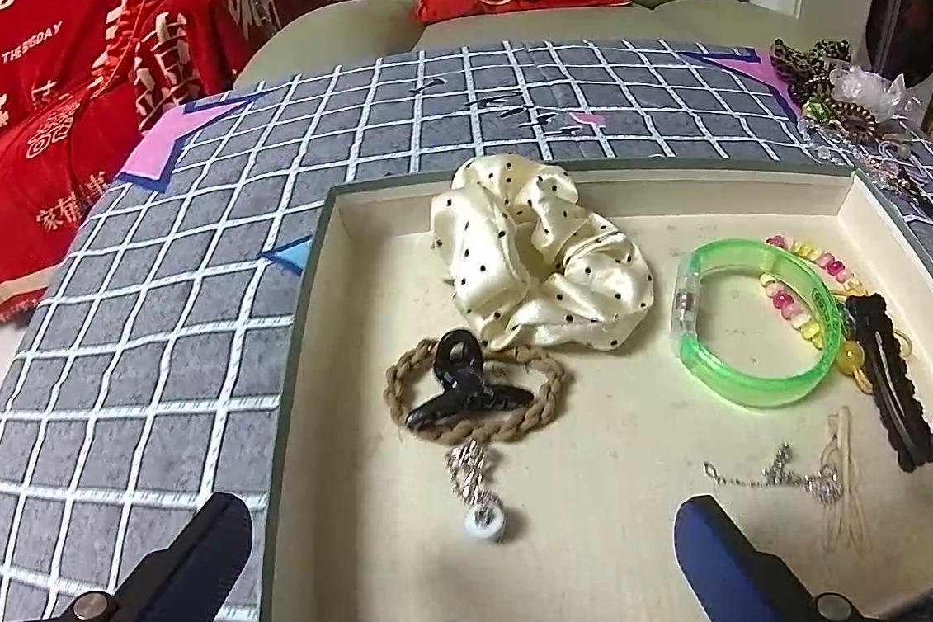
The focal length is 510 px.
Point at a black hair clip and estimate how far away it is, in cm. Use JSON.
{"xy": [458, 358], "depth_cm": 17.6}
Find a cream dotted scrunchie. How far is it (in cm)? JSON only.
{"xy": [540, 269], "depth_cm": 19.0}
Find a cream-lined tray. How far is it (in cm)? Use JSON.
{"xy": [384, 611], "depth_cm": 14.4}
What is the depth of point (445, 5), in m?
0.813
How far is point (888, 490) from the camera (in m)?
0.143
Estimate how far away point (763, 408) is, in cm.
17.1
